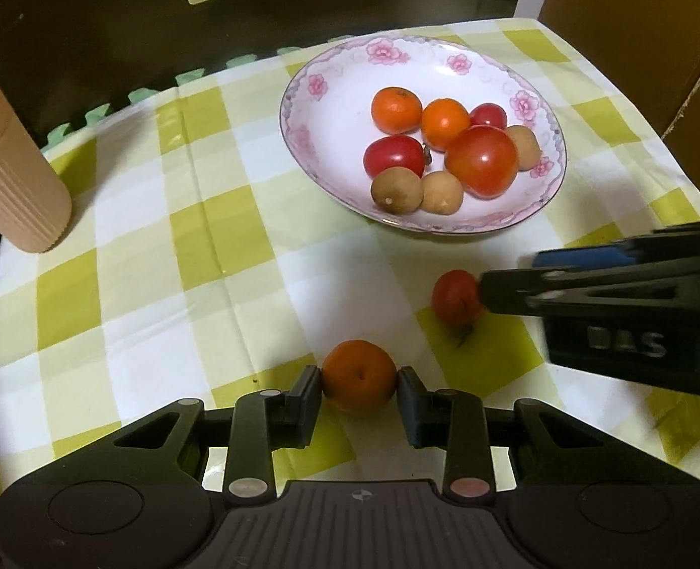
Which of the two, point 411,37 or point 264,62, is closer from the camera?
point 411,37

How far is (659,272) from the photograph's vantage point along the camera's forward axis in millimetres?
82

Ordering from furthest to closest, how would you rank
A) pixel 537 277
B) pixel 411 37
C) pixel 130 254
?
pixel 411 37 > pixel 130 254 > pixel 537 277

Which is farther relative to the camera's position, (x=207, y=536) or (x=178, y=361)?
(x=178, y=361)

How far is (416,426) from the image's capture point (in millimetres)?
102

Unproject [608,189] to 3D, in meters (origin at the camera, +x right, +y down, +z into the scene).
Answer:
(0.192, -0.072, 0.226)

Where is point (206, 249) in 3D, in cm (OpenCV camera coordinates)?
(-8.1, -2.0, 20.2)

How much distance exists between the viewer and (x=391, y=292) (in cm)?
19.5

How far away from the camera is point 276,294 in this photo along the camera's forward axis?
19.3cm

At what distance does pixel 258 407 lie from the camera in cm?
9.4

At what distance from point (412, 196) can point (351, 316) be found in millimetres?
68

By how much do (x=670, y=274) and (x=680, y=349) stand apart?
2.4 centimetres

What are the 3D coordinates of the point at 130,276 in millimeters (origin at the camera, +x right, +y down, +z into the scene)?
(-128, -5, 193)

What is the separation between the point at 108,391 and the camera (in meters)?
0.165

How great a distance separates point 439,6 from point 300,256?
0.282 m

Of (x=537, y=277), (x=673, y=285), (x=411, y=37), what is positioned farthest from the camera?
(x=411, y=37)

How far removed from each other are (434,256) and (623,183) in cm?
18.0

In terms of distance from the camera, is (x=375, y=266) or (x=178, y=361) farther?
(x=375, y=266)

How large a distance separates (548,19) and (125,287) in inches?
39.52

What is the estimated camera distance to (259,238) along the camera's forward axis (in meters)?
0.205

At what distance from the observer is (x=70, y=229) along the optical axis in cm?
20.5

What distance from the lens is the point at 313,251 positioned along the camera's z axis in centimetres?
20.3

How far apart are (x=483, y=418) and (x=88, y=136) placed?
1.089 ft
